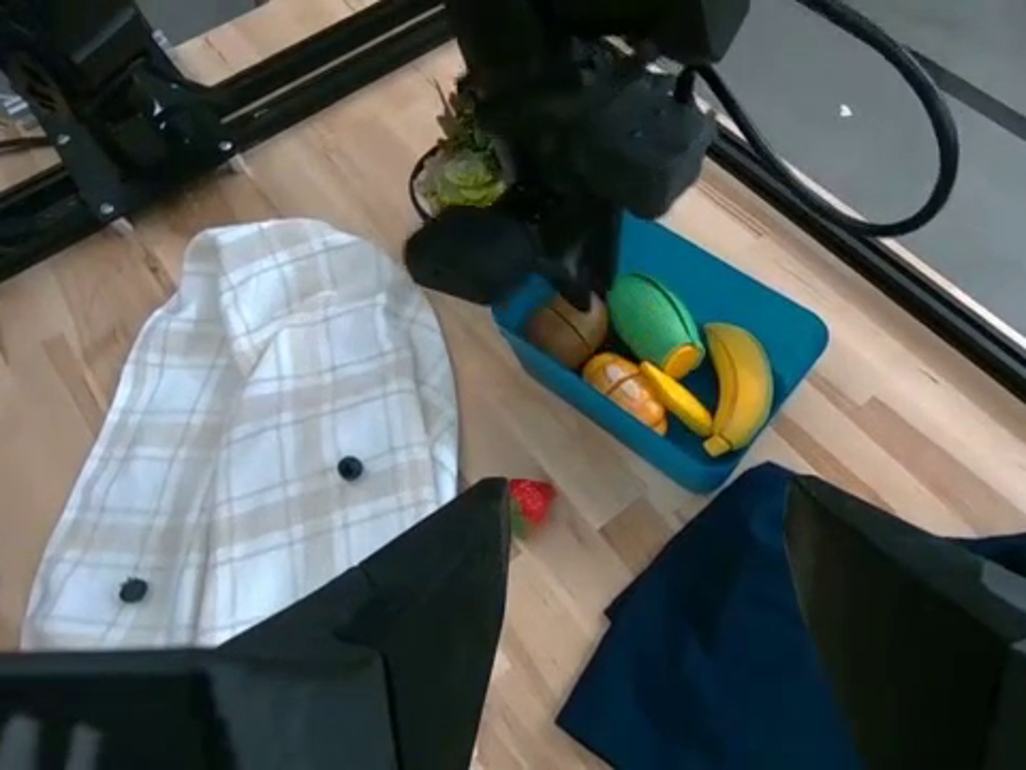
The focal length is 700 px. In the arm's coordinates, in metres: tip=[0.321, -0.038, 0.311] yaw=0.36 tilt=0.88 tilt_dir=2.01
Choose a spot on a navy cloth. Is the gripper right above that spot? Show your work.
Navy cloth: at (697, 696)
Going straight down, the gripper lands at: (661, 705)
Gap right in the picture ≈ 0.021 m
Gap up in the picture ≈ 0.004 m
Picture right, in the arm's axes = (cos(yaw), sin(yaw)) = (cos(0.36), sin(0.36)) = (0.936, 0.352)
Picture up, in the arm's axes = (-sin(yaw), cos(yaw)) = (-0.352, 0.936)
Move = gap right × picture right + gap up × picture up = 0.021 × (0.936, 0.352) + 0.004 × (-0.352, 0.936) = (0.018, 0.011) m
Target = tip + move = (0.321, -0.038) + (0.018, 0.011) = (0.339, -0.027) m
Distance to move = √(0.018² + 0.011²) = 0.021 m
Lined up (within 0.02 m)? 0.021 ≥ 0.02, so no
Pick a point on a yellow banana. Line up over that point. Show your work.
Yellow banana: at (736, 349)
Going straight down, the gripper lands at: (661, 705)
Gap right in the picture ≈ 0.058 m
Gap up in the picture ≈ 0.212 m
Picture right, in the arm's axes = (cos(yaw), sin(yaw)) = (cos(0.36), sin(0.36)) = (0.936, 0.352)
Picture up, in the arm's axes = (-sin(yaw), cos(yaw)) = (-0.352, 0.936)
Move = gap right × picture right + gap up × picture up = 0.058 × (0.936, 0.352) + 0.212 × (-0.352, 0.936) = (-0.020, 0.219) m
Target = tip + move = (0.321, -0.038) + (-0.020, 0.219) = (0.301, 0.181) m
Distance to move = √((-0.020)² + 0.219²) = 0.220 m
Lined up already (within 0.02 m)? 0.220 ≥ 0.02, so no
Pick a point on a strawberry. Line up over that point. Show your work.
Strawberry: at (531, 493)
Going straight down, the gripper lands at: (661, 705)
Gap right in the picture ≈ -0.074 m
Gap up in the picture ≈ 0.116 m
Picture right, in the arm's axes = (cos(yaw), sin(yaw)) = (cos(0.36), sin(0.36)) = (0.936, 0.352)
Picture up, in the arm's axes = (-sin(yaw), cos(yaw)) = (-0.352, 0.936)
Move = gap right × picture right + gap up × picture up = -0.074 × (0.936, 0.352) + 0.116 × (-0.352, 0.936) = (-0.110, 0.083) m
Target = tip + move = (0.321, -0.038) + (-0.110, 0.083) = (0.211, 0.045) m
Distance to move = √((-0.110)² + 0.083²) = 0.138 m
Lined up already (within 0.02 m)? 0.138 ≥ 0.02, so no
